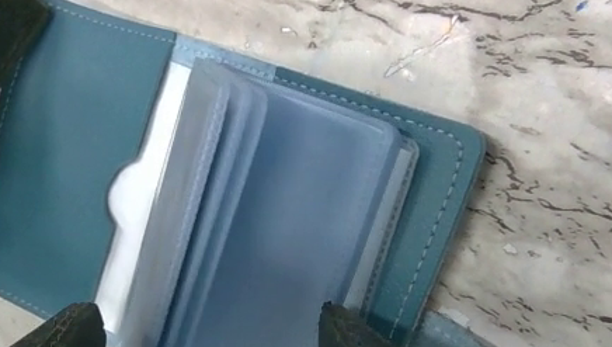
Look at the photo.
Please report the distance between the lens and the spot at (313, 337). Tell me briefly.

14.8 cm or so.

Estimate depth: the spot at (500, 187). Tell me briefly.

13.8 cm, roughly.

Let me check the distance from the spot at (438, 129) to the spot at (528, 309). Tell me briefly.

4.3 cm

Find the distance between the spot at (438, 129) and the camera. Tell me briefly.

Maybe 14.2 cm.

